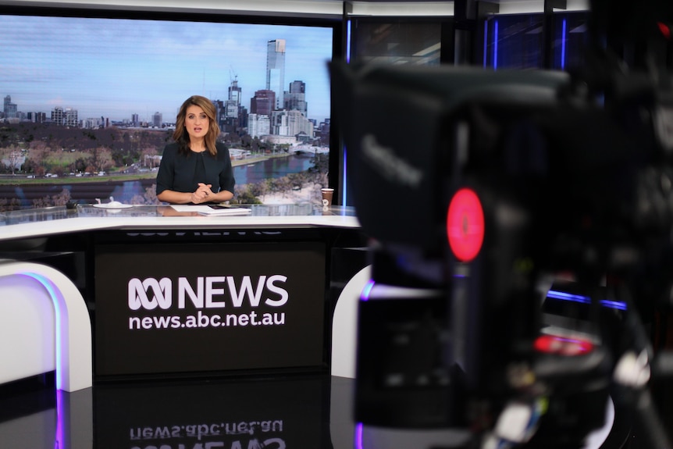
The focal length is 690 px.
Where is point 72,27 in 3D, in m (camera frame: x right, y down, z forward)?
(-1.96, -1.46, 5.10)

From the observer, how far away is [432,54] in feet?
17.9

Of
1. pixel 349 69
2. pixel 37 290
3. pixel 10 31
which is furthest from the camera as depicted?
pixel 10 31

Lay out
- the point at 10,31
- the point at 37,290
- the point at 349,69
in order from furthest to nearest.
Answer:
the point at 10,31, the point at 37,290, the point at 349,69

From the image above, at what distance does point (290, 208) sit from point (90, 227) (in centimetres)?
107

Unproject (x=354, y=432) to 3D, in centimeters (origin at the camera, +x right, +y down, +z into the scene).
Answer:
(7, 85, 282)

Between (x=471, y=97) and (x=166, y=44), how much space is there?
5.02 meters

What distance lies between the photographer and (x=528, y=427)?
0.76 meters

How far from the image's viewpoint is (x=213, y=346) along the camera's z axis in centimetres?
337

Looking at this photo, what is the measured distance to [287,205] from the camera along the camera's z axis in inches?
152

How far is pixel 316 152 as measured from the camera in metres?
5.68

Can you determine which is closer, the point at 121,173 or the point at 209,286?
the point at 209,286

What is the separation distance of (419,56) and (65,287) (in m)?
3.40

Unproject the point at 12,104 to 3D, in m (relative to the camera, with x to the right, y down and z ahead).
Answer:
(-2.38, -0.88, 5.05)

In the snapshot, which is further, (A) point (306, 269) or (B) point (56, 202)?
(B) point (56, 202)

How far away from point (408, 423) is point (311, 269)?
2.62 m

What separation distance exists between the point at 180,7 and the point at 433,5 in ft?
6.27

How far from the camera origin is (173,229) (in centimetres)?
326

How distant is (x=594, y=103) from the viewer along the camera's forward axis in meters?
0.67

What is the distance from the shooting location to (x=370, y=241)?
876 mm

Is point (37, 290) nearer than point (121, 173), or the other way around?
point (37, 290)

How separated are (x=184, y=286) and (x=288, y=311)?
1.73ft

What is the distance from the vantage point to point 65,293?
3.12 m
